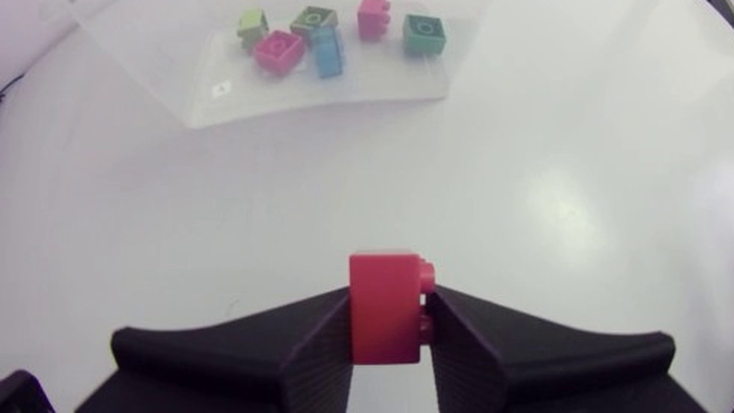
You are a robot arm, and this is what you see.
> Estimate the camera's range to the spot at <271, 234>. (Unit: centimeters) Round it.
22 cm
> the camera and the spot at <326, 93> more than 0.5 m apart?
no
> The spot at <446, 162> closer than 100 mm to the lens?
no
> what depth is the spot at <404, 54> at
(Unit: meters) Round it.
0.21 m
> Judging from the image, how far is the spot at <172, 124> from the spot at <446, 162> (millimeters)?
239 mm
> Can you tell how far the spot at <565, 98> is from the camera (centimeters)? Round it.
25 cm
